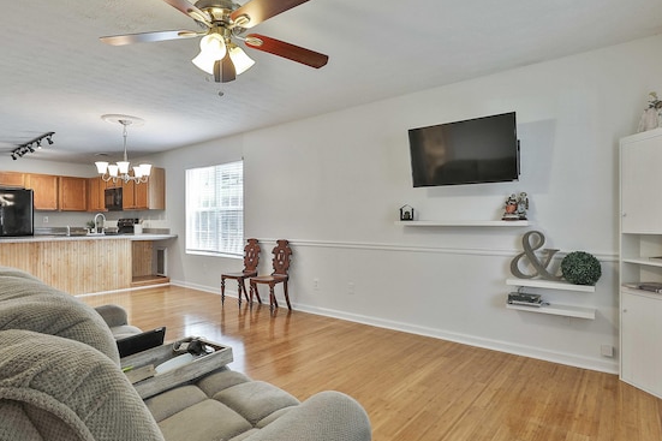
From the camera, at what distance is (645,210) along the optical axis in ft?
8.51

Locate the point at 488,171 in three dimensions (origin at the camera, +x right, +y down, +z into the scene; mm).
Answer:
(1416, -442, 3372)

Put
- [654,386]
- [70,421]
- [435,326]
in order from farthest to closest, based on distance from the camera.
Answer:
[435,326] → [654,386] → [70,421]

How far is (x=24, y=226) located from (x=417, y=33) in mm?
7836

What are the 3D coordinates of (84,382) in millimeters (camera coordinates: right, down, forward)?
(-406, 268, 626)

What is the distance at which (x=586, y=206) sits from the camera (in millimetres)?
3043

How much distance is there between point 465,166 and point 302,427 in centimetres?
301

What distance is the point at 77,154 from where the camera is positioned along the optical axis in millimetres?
7326

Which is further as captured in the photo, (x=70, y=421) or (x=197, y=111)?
(x=197, y=111)

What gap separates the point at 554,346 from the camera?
3178mm

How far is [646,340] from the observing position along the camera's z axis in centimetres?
258

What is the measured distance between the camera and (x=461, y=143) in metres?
3.51

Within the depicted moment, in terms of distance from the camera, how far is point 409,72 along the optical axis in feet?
11.4

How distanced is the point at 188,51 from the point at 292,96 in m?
1.31

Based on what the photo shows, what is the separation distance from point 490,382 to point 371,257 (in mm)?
1913

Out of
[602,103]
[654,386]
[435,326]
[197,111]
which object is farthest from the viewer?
[197,111]

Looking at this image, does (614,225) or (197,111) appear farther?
(197,111)

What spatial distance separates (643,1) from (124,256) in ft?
23.9

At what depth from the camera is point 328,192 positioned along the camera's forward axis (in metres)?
4.77

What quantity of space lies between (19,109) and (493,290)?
5.59 metres

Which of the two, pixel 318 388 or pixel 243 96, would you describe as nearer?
pixel 318 388

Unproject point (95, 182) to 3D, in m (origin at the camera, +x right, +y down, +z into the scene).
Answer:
(-5.17, -0.84, 8.39)

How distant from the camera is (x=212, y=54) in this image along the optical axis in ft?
6.97
